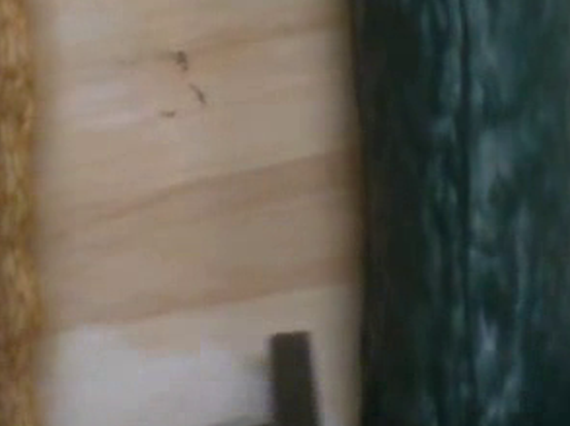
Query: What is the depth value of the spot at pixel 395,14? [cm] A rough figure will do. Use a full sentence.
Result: The spot at pixel 395,14 has a depth from the camera of 18 centimetres.
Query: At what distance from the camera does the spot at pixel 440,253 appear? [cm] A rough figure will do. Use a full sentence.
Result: Judging by eye, the spot at pixel 440,253 is 18 centimetres from the camera.
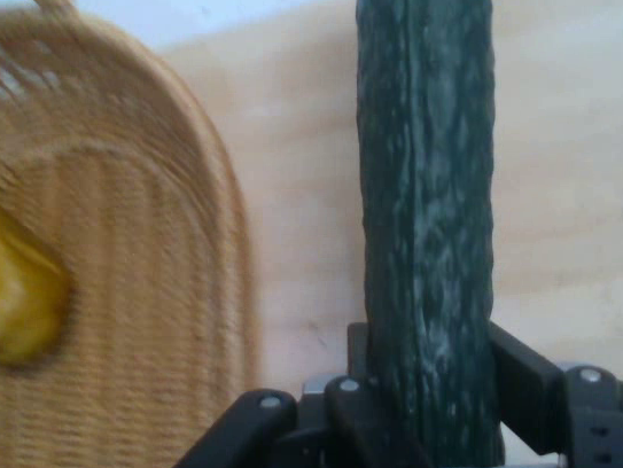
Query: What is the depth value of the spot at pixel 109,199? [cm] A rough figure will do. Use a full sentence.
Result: The spot at pixel 109,199 has a depth from the camera of 37 centimetres.
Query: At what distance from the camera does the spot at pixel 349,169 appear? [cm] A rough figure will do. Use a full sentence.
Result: Judging by eye, the spot at pixel 349,169 is 35 centimetres from the camera.
